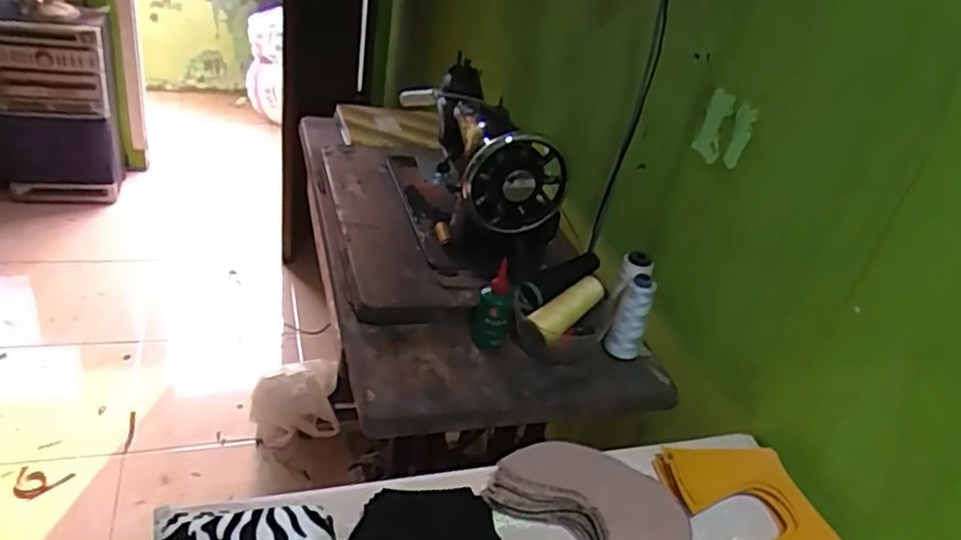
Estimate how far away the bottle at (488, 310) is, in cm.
85.8
